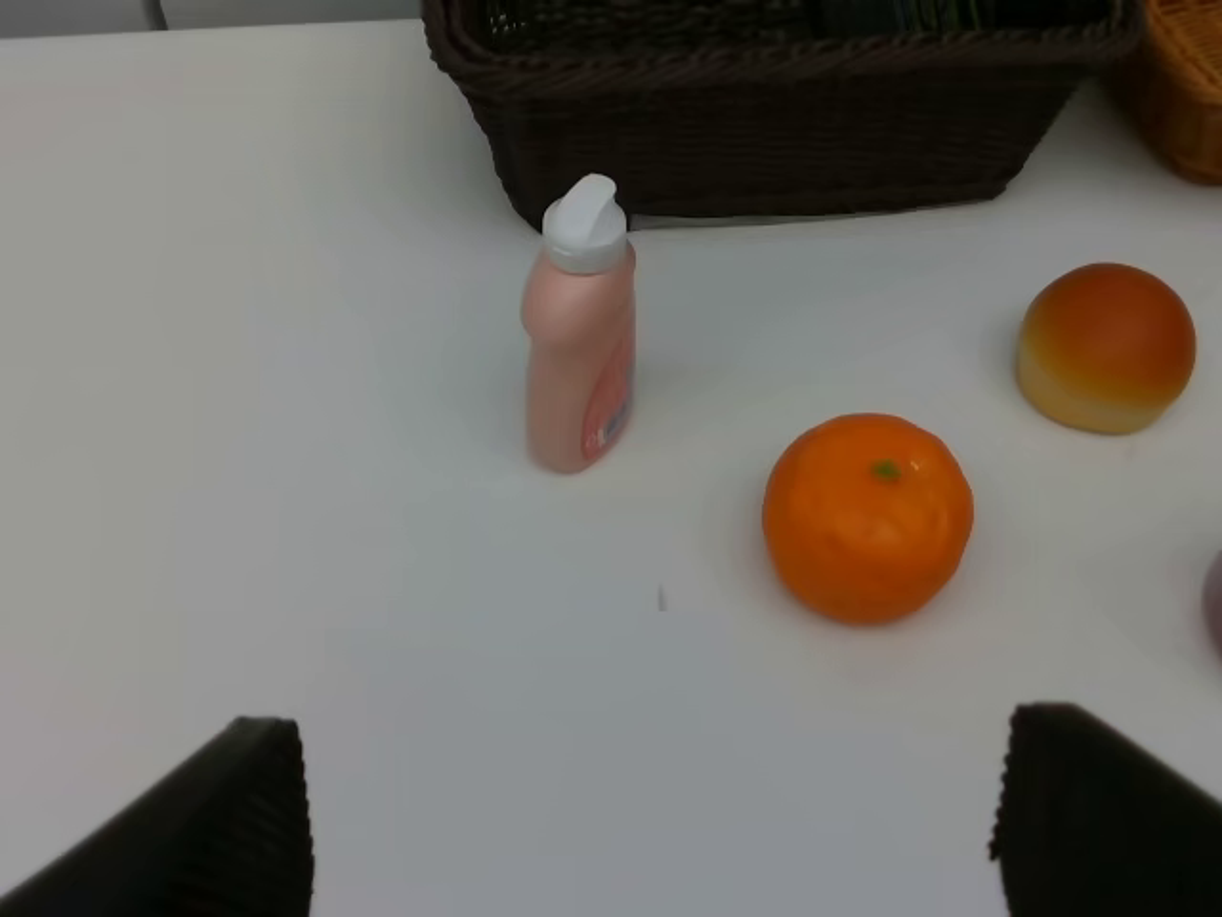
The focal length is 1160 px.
Query: Turn this photo 90° to the right: does the orange @ 867,497 end up below or above the pink bottle @ 579,304?
Result: Below.
Query: If a spotlight sweeping sideways lit the pink bottle @ 579,304 first and then the orange @ 867,497, which way was it moving, left or right?
Result: Right.
